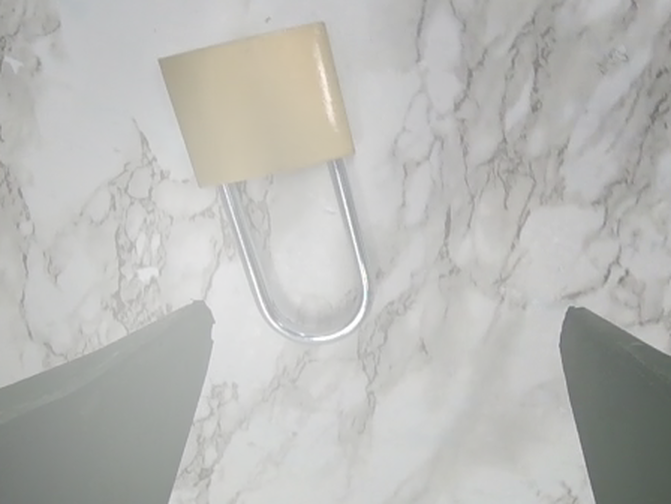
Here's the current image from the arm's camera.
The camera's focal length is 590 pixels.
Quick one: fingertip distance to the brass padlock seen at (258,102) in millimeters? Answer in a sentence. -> From the end effector fingertips to the brass padlock seen at (258,102) it is 92 millimeters.
